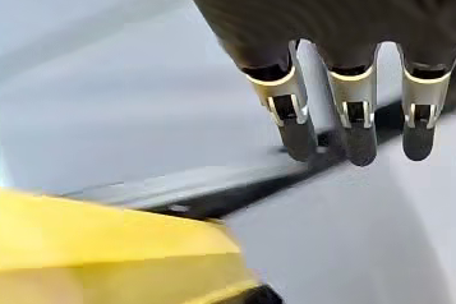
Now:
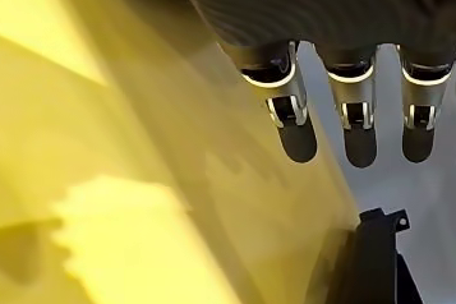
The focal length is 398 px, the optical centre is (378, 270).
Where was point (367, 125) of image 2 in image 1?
on the gripper
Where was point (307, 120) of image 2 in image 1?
on the gripper
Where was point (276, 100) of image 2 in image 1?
on the gripper
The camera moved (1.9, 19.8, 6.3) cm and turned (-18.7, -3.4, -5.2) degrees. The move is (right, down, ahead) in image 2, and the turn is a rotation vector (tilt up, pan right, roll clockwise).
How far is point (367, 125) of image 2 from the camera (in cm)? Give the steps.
In image 1: it moves with the camera, so can't triangulate
Depth ≈ 17.0 cm
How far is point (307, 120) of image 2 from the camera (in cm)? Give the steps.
In image 1: it moves with the camera, so can't triangulate
Depth ≈ 15.9 cm
